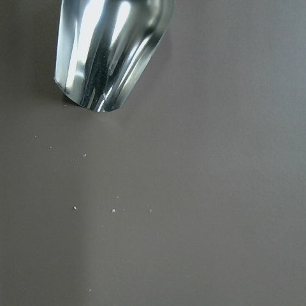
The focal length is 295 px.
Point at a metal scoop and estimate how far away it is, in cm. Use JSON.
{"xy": [106, 51], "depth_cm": 27.4}
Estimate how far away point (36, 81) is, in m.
0.30
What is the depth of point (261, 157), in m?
0.30
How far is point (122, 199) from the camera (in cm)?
30.5
